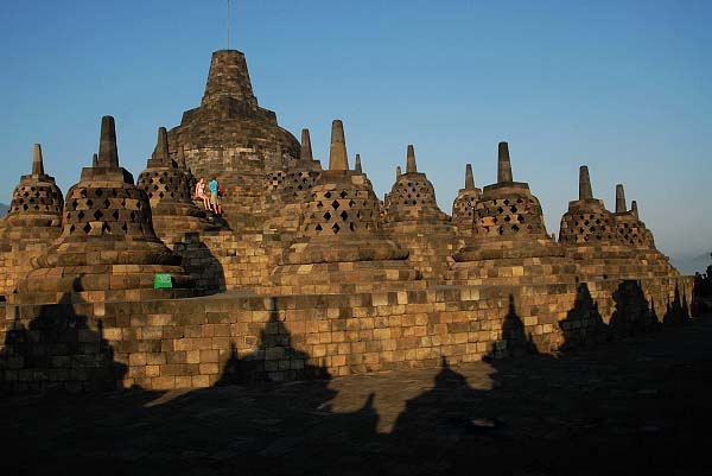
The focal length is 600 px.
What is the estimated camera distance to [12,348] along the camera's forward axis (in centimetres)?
937

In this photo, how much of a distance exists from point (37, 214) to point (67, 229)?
11.4 meters

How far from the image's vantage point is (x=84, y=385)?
9.38 m

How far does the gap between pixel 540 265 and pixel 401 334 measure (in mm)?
5142

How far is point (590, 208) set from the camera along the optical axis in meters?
20.2

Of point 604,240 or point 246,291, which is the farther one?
point 604,240

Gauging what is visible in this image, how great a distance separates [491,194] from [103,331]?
9.93 metres

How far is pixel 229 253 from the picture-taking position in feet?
60.5

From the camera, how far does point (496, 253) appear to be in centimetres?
1469

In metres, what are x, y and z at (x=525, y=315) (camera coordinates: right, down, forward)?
(3.46, 1.58, 12.18)

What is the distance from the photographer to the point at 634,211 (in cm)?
2508

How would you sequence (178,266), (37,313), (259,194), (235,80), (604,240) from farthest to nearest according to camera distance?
(235,80)
(259,194)
(604,240)
(178,266)
(37,313)

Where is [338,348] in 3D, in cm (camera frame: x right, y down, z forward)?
(-30, 193, 1042)

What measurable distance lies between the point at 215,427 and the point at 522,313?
7.12 metres

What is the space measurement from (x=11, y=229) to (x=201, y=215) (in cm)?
651

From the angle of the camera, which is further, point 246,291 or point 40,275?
point 246,291

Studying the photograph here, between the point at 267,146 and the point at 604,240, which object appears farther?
the point at 267,146

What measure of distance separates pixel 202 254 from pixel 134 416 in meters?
10.7

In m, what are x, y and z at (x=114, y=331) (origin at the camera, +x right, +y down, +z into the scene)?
(-3.84, 1.49, 9.48)

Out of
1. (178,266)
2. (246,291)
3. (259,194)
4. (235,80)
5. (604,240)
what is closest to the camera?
(178,266)

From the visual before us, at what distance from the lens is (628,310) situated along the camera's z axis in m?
15.3

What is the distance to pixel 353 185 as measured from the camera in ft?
42.4

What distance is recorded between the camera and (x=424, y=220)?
23844 millimetres
